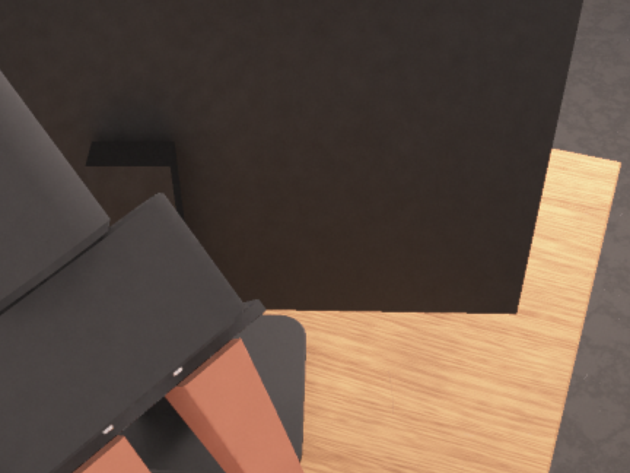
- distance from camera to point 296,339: 904 millimetres
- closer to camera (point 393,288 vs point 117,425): point 117,425
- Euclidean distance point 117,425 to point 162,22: 307 millimetres
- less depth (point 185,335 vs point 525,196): point 185,335
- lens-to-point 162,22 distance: 613 millimetres
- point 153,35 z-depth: 619 millimetres
